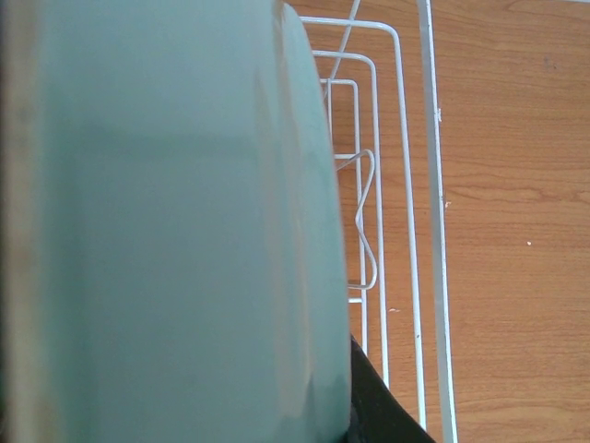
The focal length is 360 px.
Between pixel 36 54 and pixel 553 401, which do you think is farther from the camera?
pixel 553 401

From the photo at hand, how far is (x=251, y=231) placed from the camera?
0.07 meters

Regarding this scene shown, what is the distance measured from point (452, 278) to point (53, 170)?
0.29 metres

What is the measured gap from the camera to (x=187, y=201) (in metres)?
0.06

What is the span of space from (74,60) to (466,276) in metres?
0.30

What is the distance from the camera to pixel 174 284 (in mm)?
60

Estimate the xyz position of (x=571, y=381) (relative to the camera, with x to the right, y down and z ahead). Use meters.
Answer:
(0.221, 0.129, 0.286)

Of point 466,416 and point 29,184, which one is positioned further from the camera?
point 466,416

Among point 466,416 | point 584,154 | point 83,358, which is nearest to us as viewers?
point 83,358

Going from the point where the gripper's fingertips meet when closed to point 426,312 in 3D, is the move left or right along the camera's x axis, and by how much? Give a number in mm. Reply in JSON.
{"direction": "right", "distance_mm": 102}

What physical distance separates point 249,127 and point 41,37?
0.04m

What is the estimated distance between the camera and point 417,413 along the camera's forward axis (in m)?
0.27

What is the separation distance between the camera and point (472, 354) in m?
0.28

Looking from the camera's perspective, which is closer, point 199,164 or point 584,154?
point 199,164

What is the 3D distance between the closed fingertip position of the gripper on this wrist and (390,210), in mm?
217

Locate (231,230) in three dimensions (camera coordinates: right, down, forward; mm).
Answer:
(-11, 2, 65)

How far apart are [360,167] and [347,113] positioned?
0.05m

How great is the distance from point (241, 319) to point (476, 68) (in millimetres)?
350

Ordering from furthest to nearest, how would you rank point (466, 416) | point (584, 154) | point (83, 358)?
point (584, 154)
point (466, 416)
point (83, 358)

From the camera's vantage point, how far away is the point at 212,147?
0.07m

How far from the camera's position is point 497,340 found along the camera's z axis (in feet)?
0.94

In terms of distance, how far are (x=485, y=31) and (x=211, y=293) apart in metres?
0.38

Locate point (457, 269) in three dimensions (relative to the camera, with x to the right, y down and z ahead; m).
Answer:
(0.133, 0.040, 0.292)

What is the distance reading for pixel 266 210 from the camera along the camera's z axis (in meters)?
0.07

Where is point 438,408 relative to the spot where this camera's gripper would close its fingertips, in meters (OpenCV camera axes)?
(0.108, 0.112, 0.178)

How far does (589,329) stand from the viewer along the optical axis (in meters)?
0.29

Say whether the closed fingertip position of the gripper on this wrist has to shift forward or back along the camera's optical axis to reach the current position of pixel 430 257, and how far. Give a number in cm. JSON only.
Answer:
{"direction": "forward", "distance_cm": 19.6}
